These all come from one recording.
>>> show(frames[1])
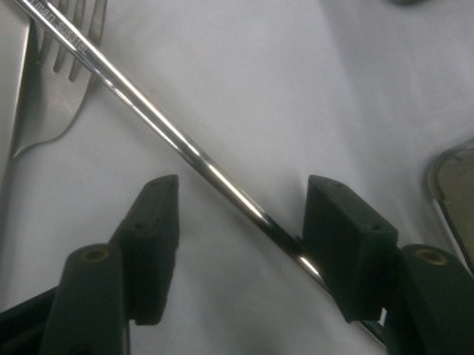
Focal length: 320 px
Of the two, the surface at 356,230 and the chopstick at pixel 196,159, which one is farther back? The chopstick at pixel 196,159
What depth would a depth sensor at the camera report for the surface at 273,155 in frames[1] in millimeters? Roughly 114 mm
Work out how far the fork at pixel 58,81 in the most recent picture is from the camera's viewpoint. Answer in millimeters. Roughly 103 mm
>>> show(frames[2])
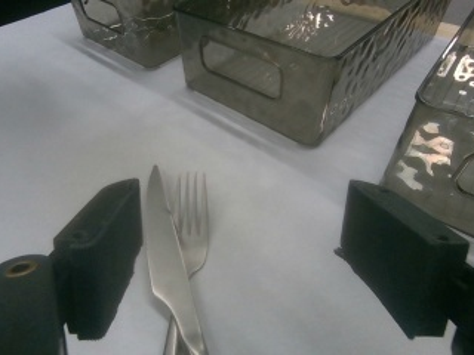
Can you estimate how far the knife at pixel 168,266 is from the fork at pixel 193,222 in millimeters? Roughly 38 mm
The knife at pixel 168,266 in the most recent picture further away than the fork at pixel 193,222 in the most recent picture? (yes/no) No
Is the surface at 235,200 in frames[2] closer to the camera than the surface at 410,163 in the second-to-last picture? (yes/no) No
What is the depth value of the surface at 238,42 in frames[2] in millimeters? Roughly 238 mm
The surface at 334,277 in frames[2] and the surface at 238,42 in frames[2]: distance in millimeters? Roughly 174 mm
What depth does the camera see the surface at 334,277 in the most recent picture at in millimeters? Roughly 187 mm
